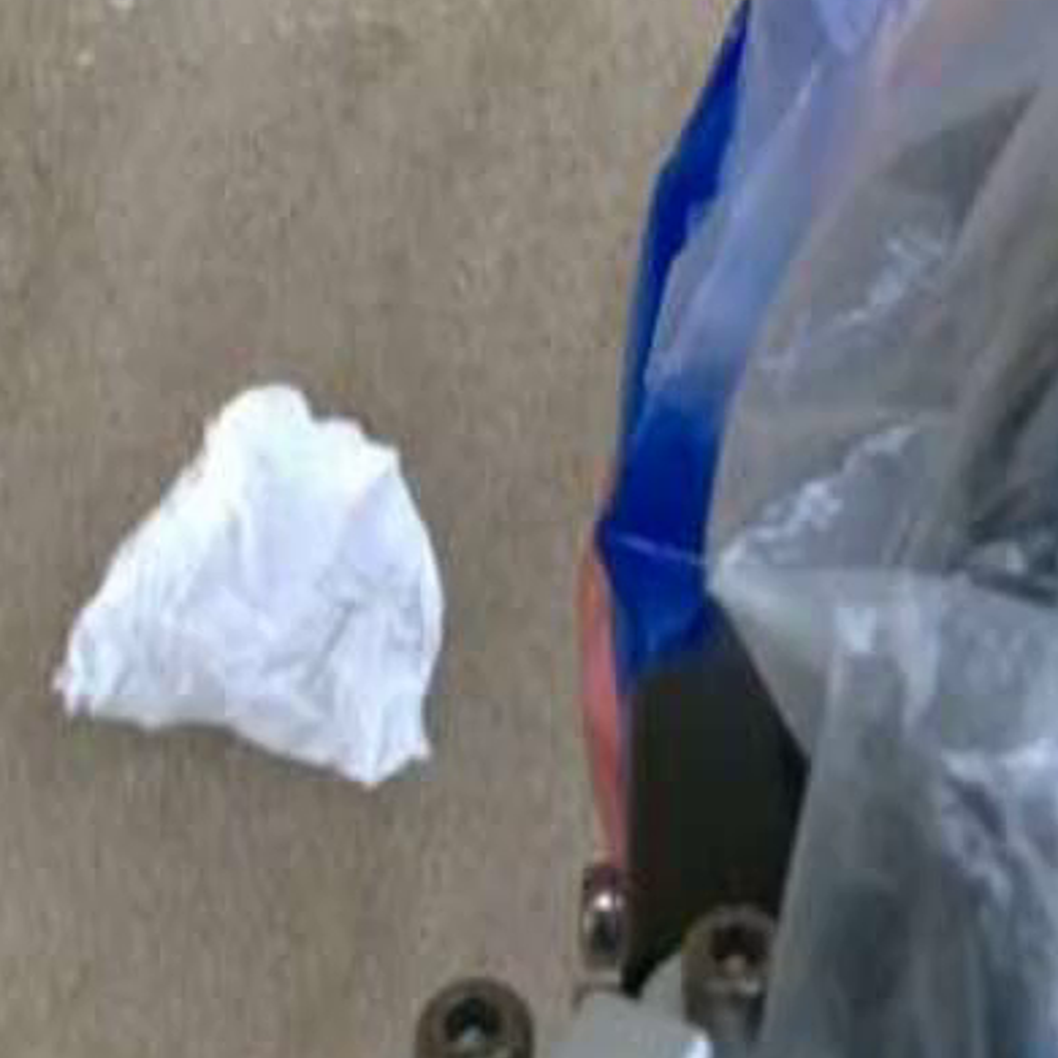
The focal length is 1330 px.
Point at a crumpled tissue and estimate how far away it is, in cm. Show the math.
Position in the image: (264, 587)
Edge pixels: (127, 537), (444, 614)
Span in the image = √((444 - 127)² + (614 - 537)²) = 326 px
Physical span ≈ 9.8 cm
Distance from the camera = focal length × physical span / span in the image = 1330 × 9.8 / 326 = 40.0 cm
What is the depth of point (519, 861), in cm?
45.6
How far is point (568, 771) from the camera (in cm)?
46.5
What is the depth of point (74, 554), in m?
0.398
